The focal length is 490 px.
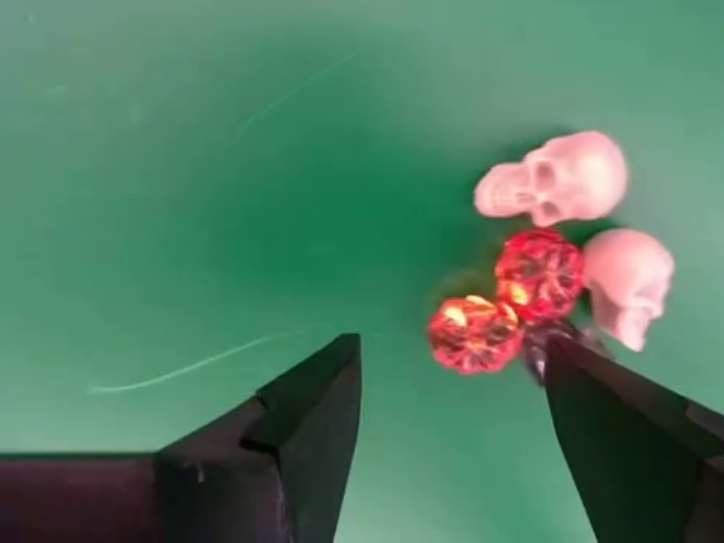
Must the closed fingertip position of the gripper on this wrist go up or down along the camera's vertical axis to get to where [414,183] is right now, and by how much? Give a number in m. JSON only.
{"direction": "up", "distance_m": 0.040}

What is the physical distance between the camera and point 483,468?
0.14 metres

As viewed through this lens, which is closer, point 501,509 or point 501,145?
point 501,145

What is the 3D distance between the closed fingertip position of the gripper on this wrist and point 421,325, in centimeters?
2.1

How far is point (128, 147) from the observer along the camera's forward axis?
0.369ft

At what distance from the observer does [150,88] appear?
0.356 ft

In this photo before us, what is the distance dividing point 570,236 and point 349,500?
0.327 ft

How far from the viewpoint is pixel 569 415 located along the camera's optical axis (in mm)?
88

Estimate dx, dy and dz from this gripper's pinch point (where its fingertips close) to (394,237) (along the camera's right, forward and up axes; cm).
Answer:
(-1.3, 1.2, 2.7)

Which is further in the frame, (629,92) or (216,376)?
(216,376)

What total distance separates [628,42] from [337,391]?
9.8cm

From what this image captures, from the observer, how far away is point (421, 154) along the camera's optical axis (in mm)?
113

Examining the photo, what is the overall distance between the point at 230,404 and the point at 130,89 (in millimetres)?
80

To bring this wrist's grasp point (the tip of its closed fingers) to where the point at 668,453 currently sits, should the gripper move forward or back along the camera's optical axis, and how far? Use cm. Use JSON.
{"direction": "back", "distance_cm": 4.9}

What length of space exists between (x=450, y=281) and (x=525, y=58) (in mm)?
55

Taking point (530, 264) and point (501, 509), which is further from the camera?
point (501, 509)

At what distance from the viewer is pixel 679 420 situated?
0.202 feet

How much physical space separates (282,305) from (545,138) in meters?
0.07

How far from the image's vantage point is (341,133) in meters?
0.11

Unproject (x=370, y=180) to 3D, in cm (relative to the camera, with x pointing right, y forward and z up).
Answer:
(0.2, 11.5, 2.1)

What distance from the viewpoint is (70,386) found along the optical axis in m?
0.13

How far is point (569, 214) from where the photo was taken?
0.10 meters

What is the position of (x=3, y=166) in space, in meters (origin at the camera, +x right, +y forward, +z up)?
(-0.078, 0.114, 0.023)

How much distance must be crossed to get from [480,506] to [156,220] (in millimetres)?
123

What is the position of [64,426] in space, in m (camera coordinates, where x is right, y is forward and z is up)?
(-0.078, 0.137, -0.041)
